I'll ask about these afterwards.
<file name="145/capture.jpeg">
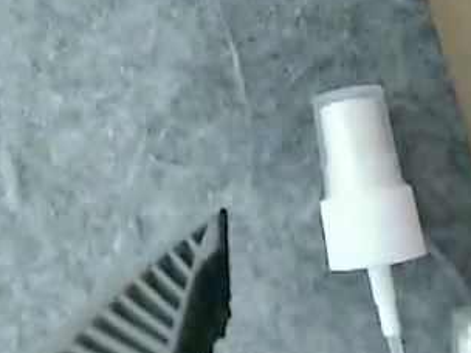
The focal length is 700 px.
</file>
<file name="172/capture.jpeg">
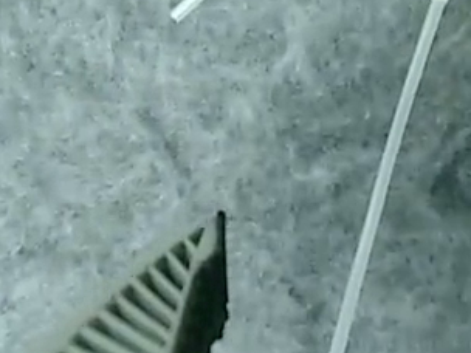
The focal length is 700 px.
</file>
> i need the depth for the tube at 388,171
It's roughly 15.4 cm from the lens.
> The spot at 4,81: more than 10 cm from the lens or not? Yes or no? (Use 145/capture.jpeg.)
Yes.
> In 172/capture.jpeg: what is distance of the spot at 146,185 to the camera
It's 16.4 cm away.
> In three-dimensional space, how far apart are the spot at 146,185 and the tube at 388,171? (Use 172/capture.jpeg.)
5.5 cm or so.
